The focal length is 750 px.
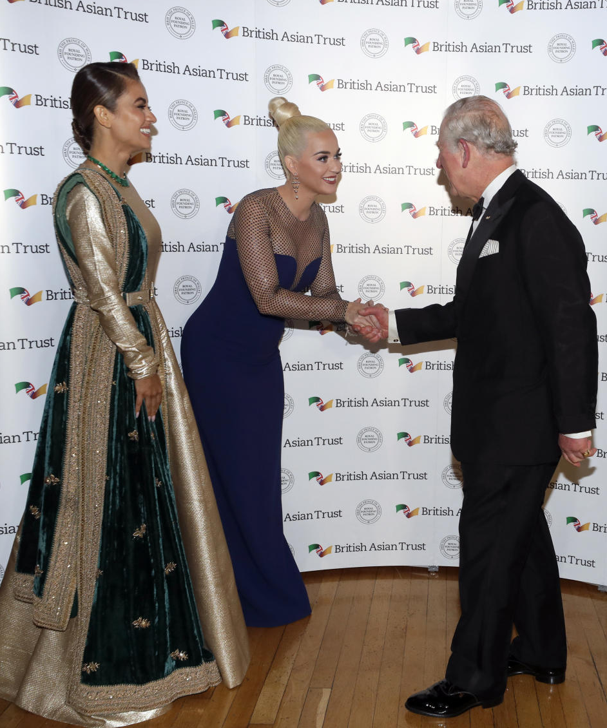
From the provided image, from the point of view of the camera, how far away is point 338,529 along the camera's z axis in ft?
12.5

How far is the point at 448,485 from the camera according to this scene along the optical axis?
3785 mm

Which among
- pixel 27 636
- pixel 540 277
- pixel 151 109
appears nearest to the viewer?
pixel 540 277

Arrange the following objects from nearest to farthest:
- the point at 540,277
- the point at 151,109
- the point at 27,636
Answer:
the point at 540,277 < the point at 27,636 < the point at 151,109

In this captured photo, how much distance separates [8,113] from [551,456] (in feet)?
7.66

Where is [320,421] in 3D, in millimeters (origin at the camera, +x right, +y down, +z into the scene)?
(84, 282, 3712)

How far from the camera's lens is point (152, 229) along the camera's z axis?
8.54ft

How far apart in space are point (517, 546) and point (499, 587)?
0.15 meters

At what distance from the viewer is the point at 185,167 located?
3300 millimetres

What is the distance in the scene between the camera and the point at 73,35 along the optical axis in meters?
2.97

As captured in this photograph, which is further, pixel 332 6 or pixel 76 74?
pixel 332 6

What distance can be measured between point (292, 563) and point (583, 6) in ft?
9.19

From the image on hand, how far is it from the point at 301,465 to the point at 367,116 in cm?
170

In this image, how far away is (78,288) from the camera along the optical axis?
2.51m

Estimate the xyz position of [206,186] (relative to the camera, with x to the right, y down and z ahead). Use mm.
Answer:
(-433, -793, 3349)

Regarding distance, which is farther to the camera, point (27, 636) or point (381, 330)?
point (381, 330)

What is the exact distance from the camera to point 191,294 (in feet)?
11.2

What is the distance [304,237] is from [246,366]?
1.99ft

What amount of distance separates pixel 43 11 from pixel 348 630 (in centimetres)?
279

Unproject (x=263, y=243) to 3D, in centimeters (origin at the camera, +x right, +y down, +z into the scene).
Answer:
(-16, -48, 298)

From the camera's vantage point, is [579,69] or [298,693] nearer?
[298,693]

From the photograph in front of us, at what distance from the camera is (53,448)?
2.53 meters

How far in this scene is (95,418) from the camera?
8.15 feet
